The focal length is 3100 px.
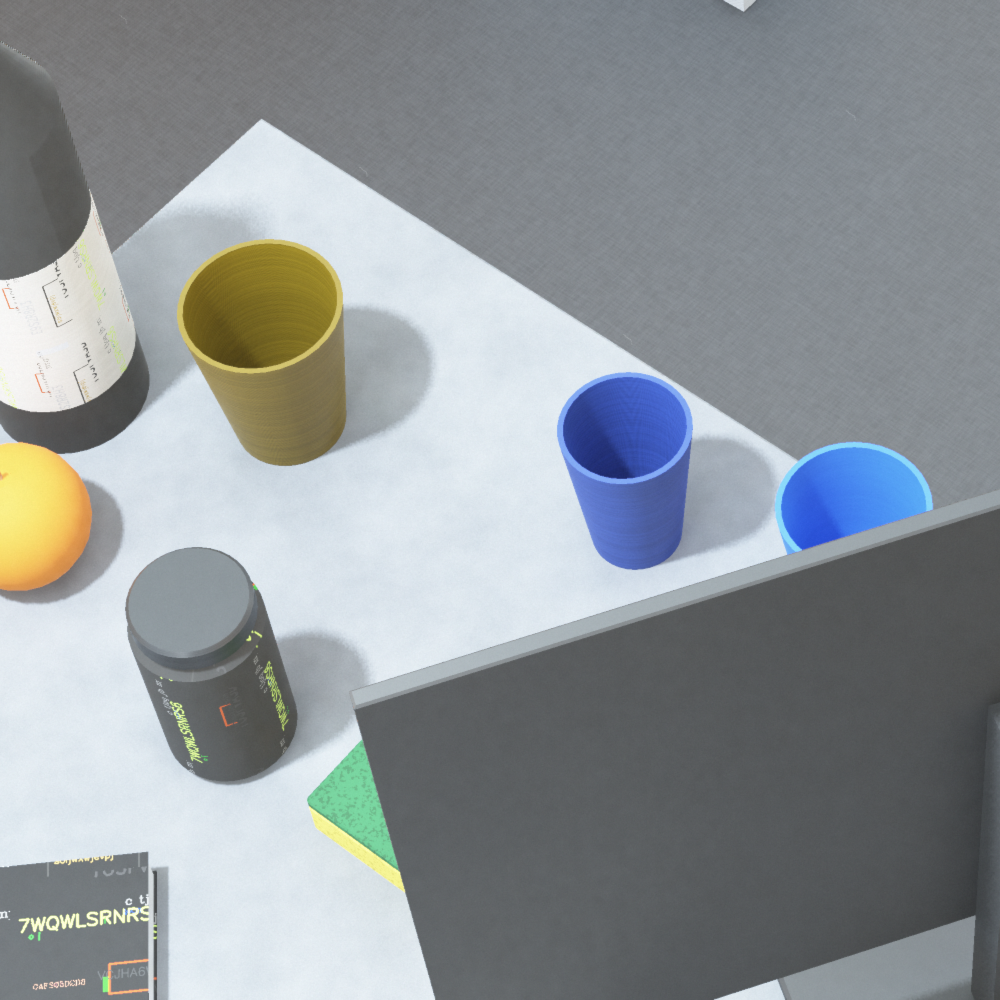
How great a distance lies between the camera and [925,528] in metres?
1.115

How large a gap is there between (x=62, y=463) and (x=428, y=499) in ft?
0.638

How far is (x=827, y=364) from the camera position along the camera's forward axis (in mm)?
2831

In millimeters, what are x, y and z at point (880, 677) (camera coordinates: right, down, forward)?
(146, 68, 1191)

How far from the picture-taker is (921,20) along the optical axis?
3.049 meters

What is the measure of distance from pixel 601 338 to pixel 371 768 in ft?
1.989

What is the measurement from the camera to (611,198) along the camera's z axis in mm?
2964

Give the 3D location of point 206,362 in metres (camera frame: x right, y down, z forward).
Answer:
(-0.151, -0.071, 1.589)

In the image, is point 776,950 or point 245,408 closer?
point 776,950

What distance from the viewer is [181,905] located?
1534 millimetres

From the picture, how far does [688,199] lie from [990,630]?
179.8 centimetres

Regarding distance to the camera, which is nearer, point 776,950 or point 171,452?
point 776,950

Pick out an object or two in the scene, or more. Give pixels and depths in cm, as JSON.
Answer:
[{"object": "cup", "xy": [264, 328], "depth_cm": 167.5}]

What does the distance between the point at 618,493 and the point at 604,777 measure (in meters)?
0.367

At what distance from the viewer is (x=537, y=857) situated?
1.227 metres

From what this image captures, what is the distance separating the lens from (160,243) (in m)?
1.770

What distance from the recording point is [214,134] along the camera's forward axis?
3059 mm

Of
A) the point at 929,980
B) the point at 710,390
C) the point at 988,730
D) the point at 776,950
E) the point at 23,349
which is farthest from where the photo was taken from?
the point at 710,390
